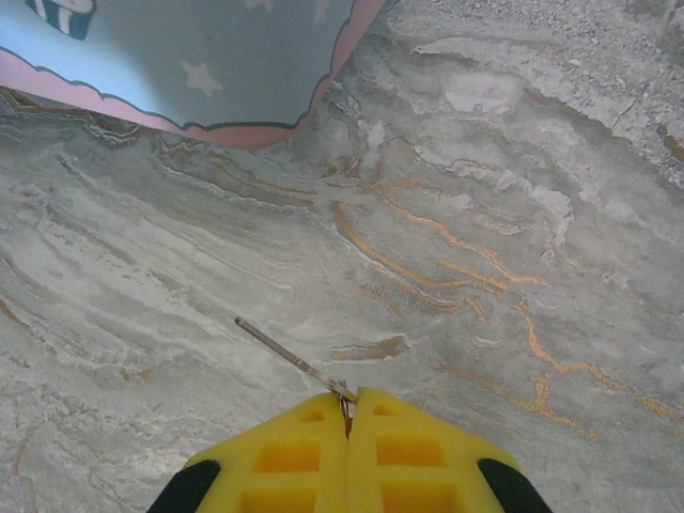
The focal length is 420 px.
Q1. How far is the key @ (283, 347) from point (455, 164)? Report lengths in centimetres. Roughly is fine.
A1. 8 centimetres.

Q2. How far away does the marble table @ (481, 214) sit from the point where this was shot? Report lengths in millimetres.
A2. 133 millimetres.

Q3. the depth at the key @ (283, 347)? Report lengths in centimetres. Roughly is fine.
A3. 14 centimetres.

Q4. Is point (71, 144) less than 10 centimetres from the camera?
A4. No.

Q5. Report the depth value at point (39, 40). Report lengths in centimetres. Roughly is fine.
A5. 8 centimetres.

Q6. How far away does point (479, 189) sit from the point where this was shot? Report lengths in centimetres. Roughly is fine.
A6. 13 centimetres.

